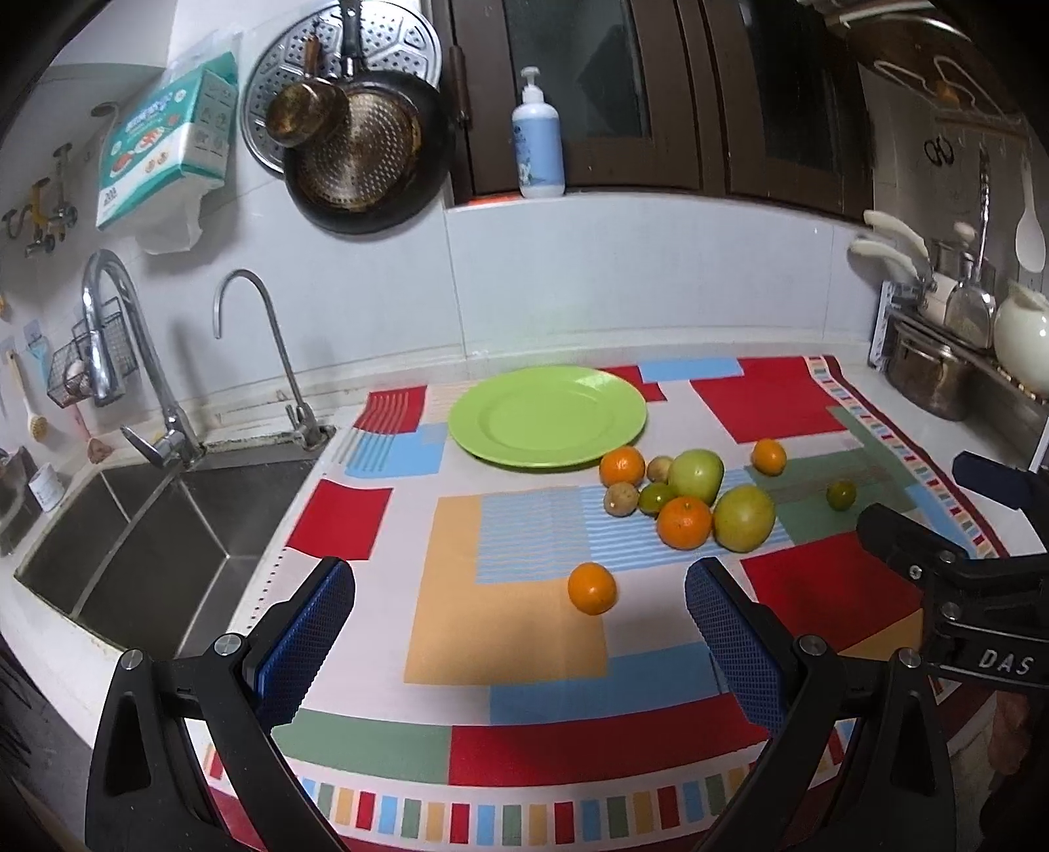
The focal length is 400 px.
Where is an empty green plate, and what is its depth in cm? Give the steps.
Pixel: (548, 416)
Edges: (447, 418), (647, 418)
Size in pixels = 647 - 447 = 200 px
Physical size ≈ 21.9 cm
Distance = focal length * physical size / size in pixels = 400 * 21.9 / 200 = 43.8 cm
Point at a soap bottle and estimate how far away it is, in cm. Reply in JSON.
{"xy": [537, 154], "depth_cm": 40.3}
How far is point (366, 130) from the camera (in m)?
0.33
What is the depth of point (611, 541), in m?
0.30
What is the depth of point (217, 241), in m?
0.42
